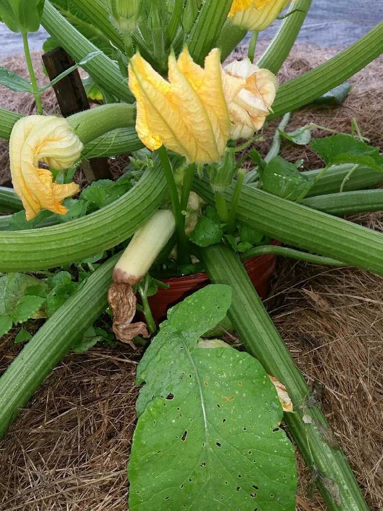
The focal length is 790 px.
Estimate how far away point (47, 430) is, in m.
0.928
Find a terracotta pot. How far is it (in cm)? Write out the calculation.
Position in the image: (201, 280)
Edge pixels: (149, 301), (274, 266)
Size in the image = √((274 - 149)² + (301 - 266)²) = 130 px
True size ≈ 16.6 cm
Distance from the camera = focal length × true size / size in the image = 790 × 16.6 / 130 = 100.9 cm
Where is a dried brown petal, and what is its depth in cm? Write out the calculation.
Position in the image: (125, 314)
Edge pixels: (117, 283), (134, 349)
Size in the image = √((134 - 117)² + (349 - 283)²) = 68 px
True size ≈ 7.8 cm
Distance from the camera = focal length × true size / size in the image = 790 × 7.8 / 68 = 90.6 cm
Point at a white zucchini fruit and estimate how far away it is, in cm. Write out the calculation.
Position in the image: (144, 248)
Edge pixels: (119, 283), (171, 211)
Size in the image = √((171 - 119)² + (283 - 211)²) = 89 px
True size ≈ 10.3 cm
Distance from the camera = focal length × true size / size in the image = 790 × 10.3 / 89 = 91.4 cm
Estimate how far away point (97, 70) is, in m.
0.995
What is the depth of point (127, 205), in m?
0.879
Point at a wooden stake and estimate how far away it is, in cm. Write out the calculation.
Position in the image: (73, 103)
Edge pixels: (54, 49), (100, 178)
Size in the image = √((100 - 54)² + (178 - 49)²) = 137 px
True size ≈ 19.3 cm
Distance from the camera = focal length × true size / size in the image = 790 × 19.3 / 137 = 111.3 cm
